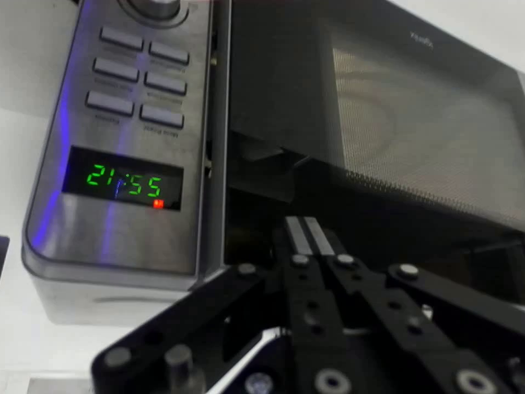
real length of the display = 0.054 metres
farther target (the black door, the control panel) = The black door
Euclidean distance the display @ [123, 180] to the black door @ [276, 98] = 0.096 metres
